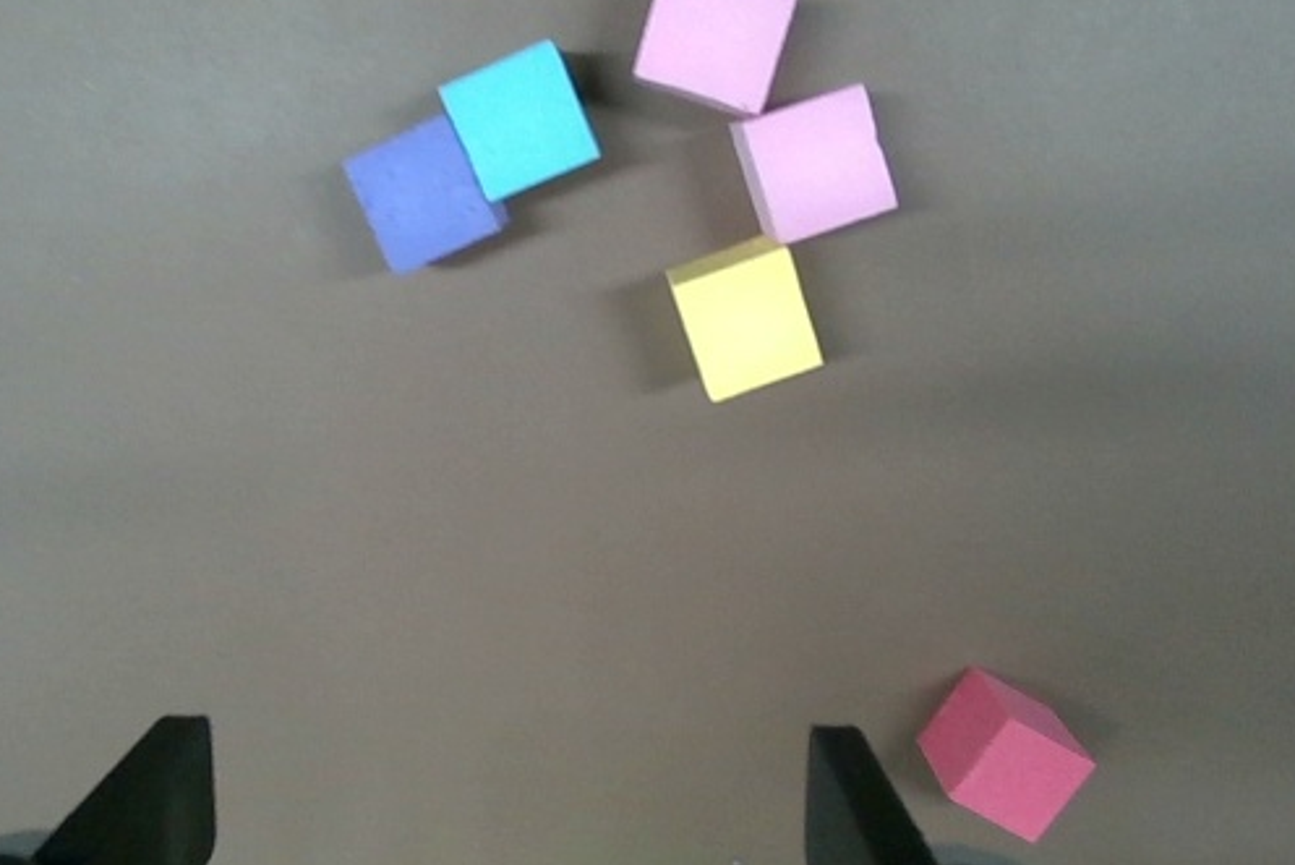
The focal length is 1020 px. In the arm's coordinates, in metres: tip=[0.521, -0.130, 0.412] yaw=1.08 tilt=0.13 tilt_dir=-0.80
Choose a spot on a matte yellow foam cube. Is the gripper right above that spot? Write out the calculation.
Matte yellow foam cube: pixel (742, 307)
Going straight down, the gripper lands at: (585, 347)
Error right in the image ≈ 0.081 m
Error up in the image ≈ 0.029 m
Image right, in the arm's axes = (cos(yaw), sin(yaw)) = (cos(1.08), sin(1.08)) = (0.471, 0.882)
Image up, in the arm's axes = (-sin(yaw), cos(yaw)) = (-0.882, 0.471)
Move = error right × image right + error up × image up = 0.081 × (0.471, 0.882) + 0.029 × (-0.882, 0.471) = (0.013, 0.085) m
Target = tip + move = (0.521, -0.130) + (0.013, 0.085) = (0.534, -0.045) m
Distance to move = √(0.013² + 0.085²) = 0.086 m
Lined up (within 0.02 m)? 0.086 ≥ 0.02, so no
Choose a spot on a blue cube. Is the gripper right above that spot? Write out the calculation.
Blue cube: pixel (518, 111)
Going straight down, the gripper lands at: (585, 347)
Error right in the image ≈ -0.029 m
Error up in the image ≈ 0.126 m
Image right, in the arm's axes = (cos(yaw), sin(yaw)) = (cos(1.08), sin(1.08)) = (0.471, 0.882)
Image up, in the arm's axes = (-sin(yaw), cos(yaw)) = (-0.882, 0.471)
Move = error right × image right + error up × image up = -0.029 × (0.471, 0.882) + 0.126 × (-0.882, 0.471) = (-0.125, 0.034) m
Target = tip + move = (0.521, -0.130) + (-0.125, 0.034) = (0.396, -0.096) m
Distance to move = √((-0.125)² + 0.034²) = 0.130 m
Lined up (within 0.02 m)? 0.130 ≥ 0.02, so no
